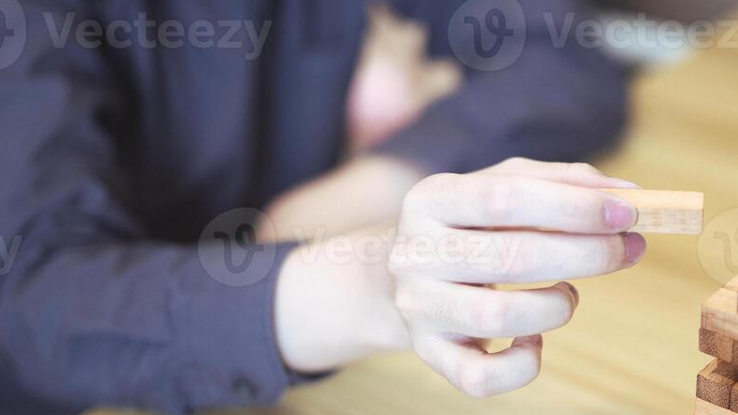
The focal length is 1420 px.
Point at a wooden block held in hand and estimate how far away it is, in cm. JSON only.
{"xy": [666, 210], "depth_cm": 51.4}
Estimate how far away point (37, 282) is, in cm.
65.1
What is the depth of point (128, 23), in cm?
79.0
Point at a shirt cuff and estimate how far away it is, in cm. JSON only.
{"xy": [233, 326], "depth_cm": 62.3}
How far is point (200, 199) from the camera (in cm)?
85.5
